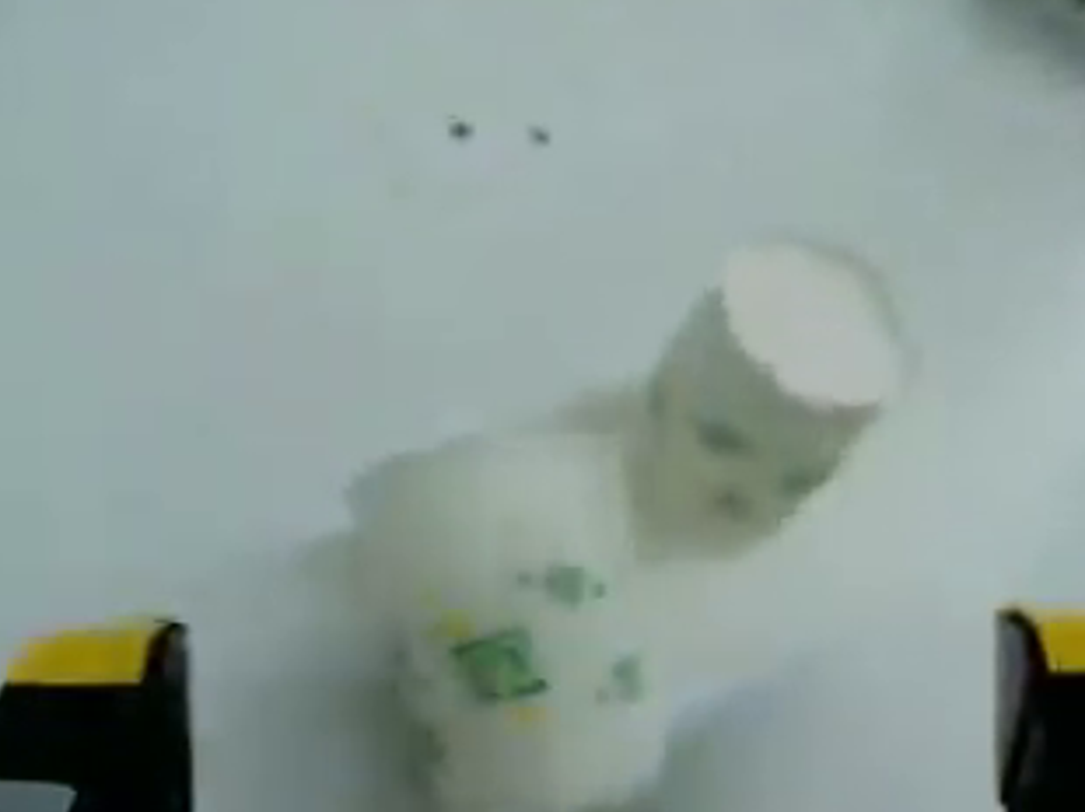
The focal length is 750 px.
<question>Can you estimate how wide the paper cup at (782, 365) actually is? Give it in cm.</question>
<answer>Around 5.3 centimetres, I'd say.</answer>
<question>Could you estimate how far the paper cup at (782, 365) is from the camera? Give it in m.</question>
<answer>Somewhere near 0.162 metres.</answer>
